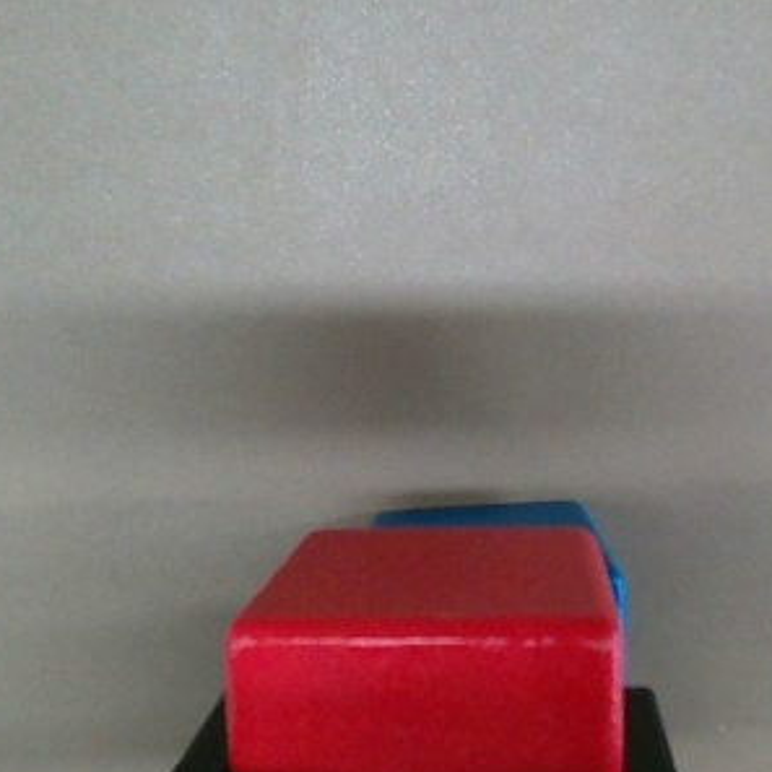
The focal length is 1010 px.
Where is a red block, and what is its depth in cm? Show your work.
Location: (422, 674)
Edges: (232, 757), (622, 757)
Span in the image = 622 − 232 = 390 px
Actual span ≈ 5.0 cm
Depth = focal length × actual span / span in the image = 1010 × 5.0 / 390 = 12.9 cm
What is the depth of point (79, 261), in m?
0.213
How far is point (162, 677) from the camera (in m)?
0.227
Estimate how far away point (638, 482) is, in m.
0.230
